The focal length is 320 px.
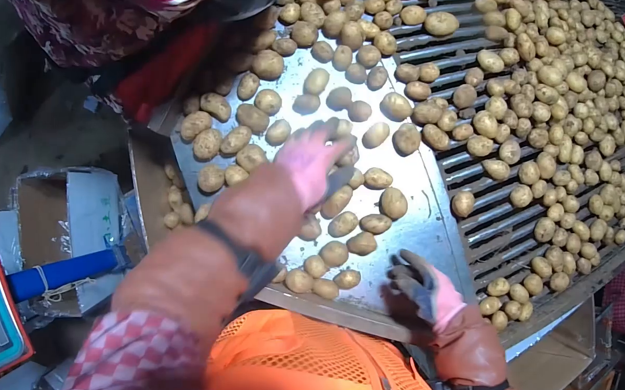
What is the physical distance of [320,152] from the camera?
46.3cm

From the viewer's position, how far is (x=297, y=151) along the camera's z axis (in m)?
0.466

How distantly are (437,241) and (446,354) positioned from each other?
22.9cm

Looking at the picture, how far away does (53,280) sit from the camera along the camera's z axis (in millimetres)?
510

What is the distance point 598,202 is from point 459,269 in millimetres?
405

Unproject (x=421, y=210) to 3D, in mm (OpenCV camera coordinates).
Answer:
(194, 26, 554)

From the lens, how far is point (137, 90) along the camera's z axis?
1.445ft

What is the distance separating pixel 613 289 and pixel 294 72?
1207 millimetres

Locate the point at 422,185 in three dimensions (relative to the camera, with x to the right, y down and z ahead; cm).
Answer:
(19.7, -2.0, 55.6)

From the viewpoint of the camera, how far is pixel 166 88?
1.489ft

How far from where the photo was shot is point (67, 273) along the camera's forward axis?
57.3 centimetres

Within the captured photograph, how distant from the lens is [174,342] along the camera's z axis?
0.786ft

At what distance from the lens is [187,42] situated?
0.427 metres

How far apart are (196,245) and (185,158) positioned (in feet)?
0.881

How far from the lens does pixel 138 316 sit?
0.235 m

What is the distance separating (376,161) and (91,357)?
50.7cm

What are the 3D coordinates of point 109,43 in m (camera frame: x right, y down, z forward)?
(-0.243, -0.190, 0.300)

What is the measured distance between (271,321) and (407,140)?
0.364m
